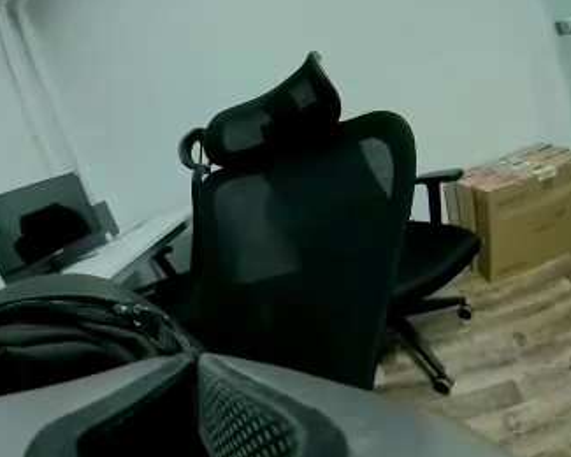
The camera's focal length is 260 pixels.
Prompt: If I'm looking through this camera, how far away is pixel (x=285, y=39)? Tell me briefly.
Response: Pixel (x=285, y=39) lies at roughly 135 cm from the camera.

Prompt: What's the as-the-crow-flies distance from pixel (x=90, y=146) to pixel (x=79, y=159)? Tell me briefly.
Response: Measured point to point, pixel (x=90, y=146) and pixel (x=79, y=159) are 12 cm apart.

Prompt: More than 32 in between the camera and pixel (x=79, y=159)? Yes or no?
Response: yes

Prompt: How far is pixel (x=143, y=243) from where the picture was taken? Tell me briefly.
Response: Seen from the camera, pixel (x=143, y=243) lies at a depth of 107 cm.

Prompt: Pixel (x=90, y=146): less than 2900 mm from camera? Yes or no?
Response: yes

